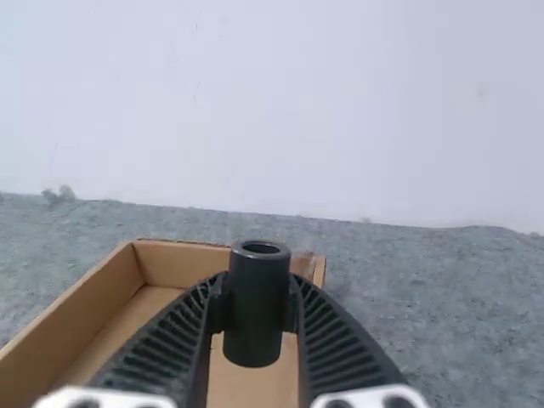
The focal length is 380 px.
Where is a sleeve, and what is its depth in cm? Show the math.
Position in the image: (257, 326)
Endpoints: (225, 303), (289, 303)
Apparent size = 289 - 225 = 64 px
True size ≈ 2.0 cm
Distance from the camera = focal length * true size / apparent size = 380 * 2.0 / 64 = 11.9 cm
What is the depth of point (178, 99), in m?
0.420
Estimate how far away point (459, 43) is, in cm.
37.0
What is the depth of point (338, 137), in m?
0.422
